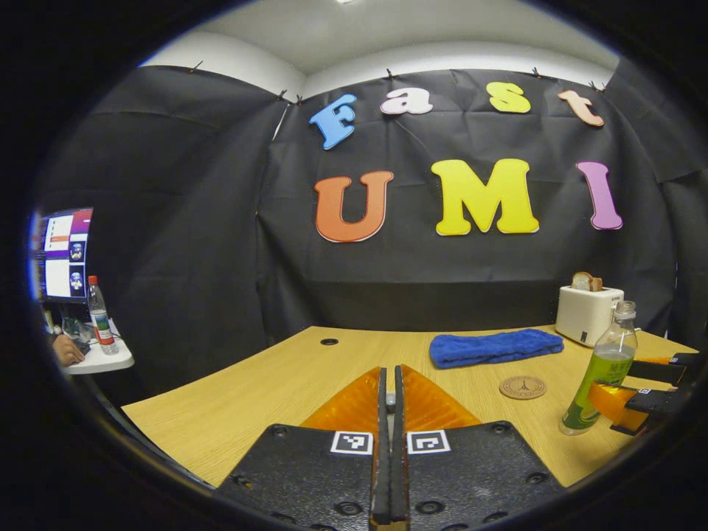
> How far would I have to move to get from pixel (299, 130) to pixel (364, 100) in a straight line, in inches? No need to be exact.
Approximately 14 inches.
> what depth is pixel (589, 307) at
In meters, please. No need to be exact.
The camera is 0.32 meters from pixel (589, 307).
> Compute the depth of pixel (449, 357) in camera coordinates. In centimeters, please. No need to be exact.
Looks like 43 centimeters.
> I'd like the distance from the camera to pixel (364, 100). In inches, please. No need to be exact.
Maybe 33 inches.
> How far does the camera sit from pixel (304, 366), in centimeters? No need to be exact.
It's roughly 48 centimeters from the lens.
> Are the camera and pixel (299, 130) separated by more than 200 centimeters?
No
